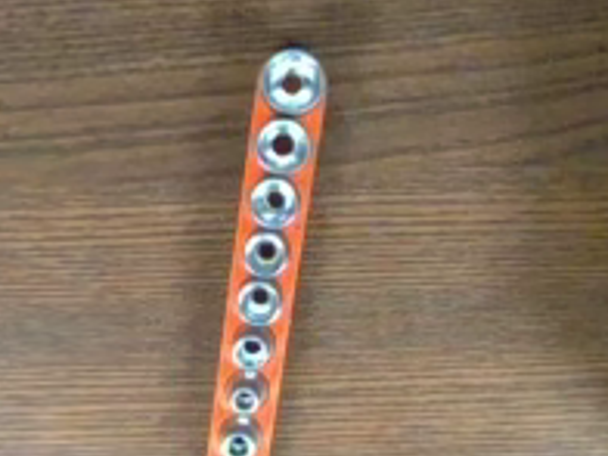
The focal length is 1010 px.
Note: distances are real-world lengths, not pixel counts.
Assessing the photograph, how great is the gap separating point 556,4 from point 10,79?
14.6cm

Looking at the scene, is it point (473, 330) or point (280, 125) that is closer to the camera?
point (280, 125)

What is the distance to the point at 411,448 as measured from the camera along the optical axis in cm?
27.8

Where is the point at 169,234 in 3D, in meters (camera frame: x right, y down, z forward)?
(-0.036, 0.002, 0.273)

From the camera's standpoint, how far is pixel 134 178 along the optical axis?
272mm

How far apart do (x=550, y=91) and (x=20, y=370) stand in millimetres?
162

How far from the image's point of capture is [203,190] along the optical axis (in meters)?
0.272

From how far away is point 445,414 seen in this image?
0.277 meters

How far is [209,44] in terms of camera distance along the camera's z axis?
269mm

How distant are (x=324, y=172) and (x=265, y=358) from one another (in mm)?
52

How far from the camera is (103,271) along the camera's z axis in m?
0.274

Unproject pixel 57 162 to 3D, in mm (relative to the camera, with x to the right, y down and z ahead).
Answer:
(-66, -17, 271)

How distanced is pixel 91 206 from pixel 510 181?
0.370ft

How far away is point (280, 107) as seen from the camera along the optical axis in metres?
0.252

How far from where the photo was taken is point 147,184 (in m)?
0.272

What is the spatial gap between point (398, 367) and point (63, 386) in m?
0.092

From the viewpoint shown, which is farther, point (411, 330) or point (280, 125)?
point (411, 330)

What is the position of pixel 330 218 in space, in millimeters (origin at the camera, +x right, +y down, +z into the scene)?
(7, -2, 272)

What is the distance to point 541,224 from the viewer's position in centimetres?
27.2

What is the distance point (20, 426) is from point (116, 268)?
2.04 inches
